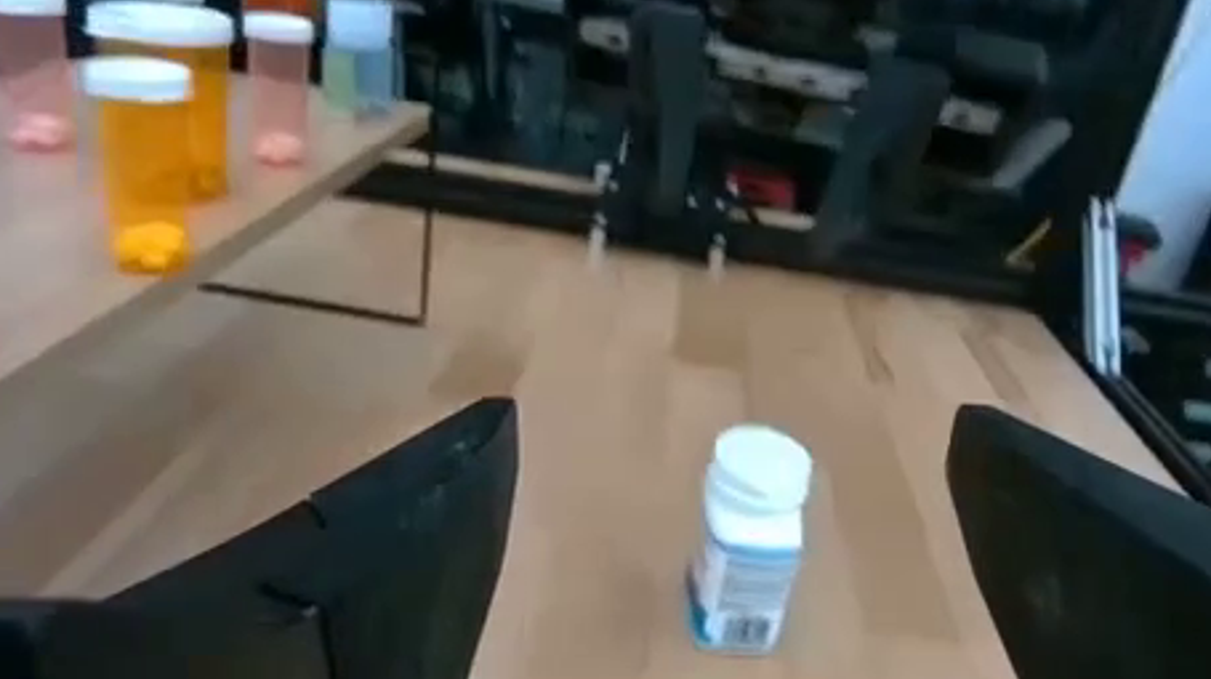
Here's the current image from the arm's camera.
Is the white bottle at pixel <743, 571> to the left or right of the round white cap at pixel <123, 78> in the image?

Right.

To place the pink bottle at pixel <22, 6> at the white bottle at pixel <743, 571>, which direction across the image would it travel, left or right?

Right.

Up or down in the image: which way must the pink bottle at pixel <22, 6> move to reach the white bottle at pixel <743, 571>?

Down.

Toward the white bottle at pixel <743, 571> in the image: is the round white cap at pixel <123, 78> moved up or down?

Down.

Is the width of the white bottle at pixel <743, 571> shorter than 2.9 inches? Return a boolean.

True

